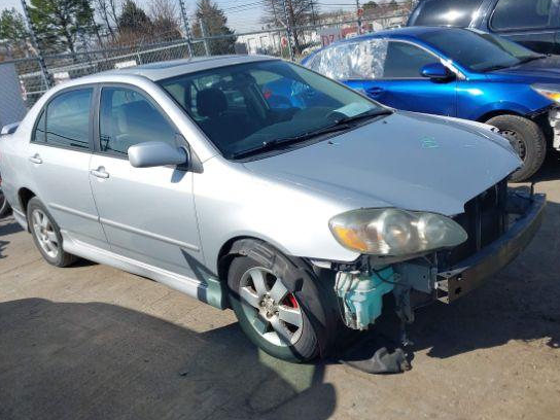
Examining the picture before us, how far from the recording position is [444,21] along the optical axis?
7935mm

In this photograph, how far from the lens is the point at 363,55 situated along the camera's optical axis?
22.2 ft

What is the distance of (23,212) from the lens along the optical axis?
5.30 meters

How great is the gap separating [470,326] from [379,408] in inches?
36.6

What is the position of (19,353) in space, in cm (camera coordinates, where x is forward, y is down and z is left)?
(387, 99, 180)

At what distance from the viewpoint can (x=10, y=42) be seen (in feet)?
42.7

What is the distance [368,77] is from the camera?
6644 millimetres

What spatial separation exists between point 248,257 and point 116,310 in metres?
1.67

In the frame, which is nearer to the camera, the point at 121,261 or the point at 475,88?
the point at 121,261

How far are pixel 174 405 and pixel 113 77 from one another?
2317 millimetres

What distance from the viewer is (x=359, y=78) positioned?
22.0 feet

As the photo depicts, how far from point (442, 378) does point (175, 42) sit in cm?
1002

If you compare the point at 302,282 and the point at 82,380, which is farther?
the point at 82,380

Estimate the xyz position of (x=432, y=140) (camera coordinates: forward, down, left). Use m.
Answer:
(3.43, -0.43, -0.94)

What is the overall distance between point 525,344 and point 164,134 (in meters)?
2.49

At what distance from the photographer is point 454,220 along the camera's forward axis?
2.79 metres

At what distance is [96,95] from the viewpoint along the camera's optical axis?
4152 millimetres

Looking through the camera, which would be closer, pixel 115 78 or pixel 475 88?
pixel 115 78

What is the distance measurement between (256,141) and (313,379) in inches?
56.1

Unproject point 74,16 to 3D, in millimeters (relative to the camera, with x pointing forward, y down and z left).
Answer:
(51786, -17576, 18700)

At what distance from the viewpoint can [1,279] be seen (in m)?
5.35

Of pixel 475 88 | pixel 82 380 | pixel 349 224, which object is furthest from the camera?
pixel 475 88

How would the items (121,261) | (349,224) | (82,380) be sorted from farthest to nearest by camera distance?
(121,261)
(82,380)
(349,224)
